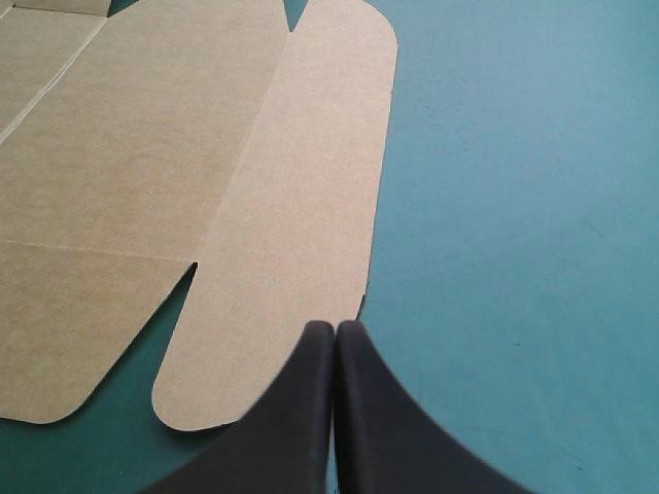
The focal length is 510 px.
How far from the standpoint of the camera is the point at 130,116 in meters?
0.390

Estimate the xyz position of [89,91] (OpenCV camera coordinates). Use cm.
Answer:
(-19.2, -10.6, 41.1)

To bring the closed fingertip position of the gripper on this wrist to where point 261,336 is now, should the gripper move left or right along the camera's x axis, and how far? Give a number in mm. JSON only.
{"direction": "left", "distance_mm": 37}

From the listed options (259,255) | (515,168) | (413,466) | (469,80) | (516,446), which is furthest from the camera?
(469,80)

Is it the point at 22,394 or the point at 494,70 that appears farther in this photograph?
the point at 494,70

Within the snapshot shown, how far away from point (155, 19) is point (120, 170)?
21.0 centimetres

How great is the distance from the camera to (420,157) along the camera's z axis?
0.373m

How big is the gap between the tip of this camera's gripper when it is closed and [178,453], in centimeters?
15.3

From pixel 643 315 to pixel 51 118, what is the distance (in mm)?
418

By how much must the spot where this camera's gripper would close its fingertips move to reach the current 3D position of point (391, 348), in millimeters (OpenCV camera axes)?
(32, 35, 150)

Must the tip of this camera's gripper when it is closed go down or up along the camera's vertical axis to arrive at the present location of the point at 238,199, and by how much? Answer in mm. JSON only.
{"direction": "up", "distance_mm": 48}

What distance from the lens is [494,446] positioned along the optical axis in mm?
241

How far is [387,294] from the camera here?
0.295 metres

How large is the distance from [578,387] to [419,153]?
0.187m

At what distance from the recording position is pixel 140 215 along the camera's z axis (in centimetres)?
32.3

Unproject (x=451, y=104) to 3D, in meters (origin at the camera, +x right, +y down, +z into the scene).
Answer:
(0.100, -0.097, 0.416)

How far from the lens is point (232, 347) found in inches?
10.38

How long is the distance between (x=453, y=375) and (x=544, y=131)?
0.223 m

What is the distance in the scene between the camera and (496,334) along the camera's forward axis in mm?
279

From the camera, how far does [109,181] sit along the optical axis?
34.3cm

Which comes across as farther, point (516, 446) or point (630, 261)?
point (630, 261)

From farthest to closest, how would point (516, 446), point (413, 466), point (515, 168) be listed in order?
1. point (515, 168)
2. point (516, 446)
3. point (413, 466)

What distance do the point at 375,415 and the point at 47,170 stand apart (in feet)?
1.119

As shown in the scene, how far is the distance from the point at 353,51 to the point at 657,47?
0.931 ft

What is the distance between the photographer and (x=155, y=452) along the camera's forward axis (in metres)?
0.236

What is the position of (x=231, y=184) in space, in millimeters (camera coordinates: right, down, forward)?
(-66, -26, 345)

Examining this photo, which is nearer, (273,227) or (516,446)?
(516,446)
